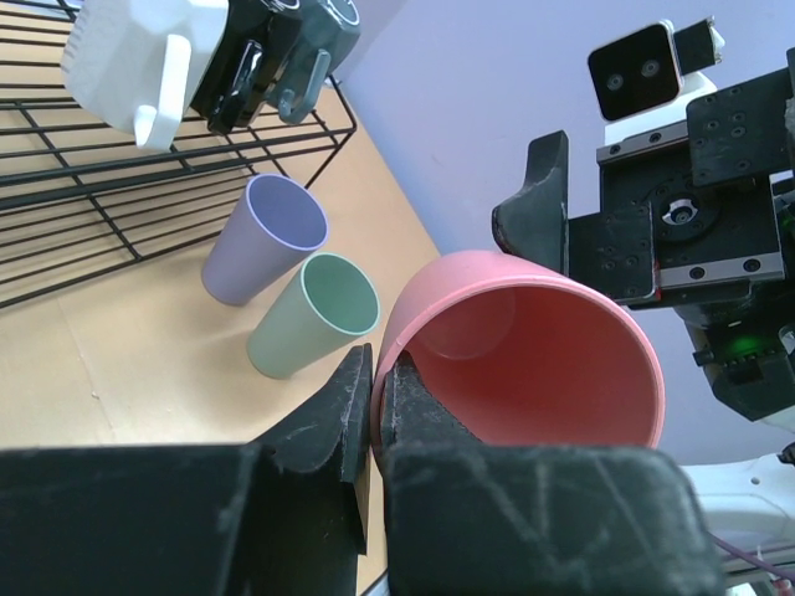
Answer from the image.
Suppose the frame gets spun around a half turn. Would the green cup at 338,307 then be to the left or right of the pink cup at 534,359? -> right
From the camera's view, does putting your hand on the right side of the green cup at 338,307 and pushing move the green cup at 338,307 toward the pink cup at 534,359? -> no
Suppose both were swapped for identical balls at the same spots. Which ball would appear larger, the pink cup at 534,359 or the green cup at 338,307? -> the pink cup
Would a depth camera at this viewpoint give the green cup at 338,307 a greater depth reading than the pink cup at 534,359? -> yes
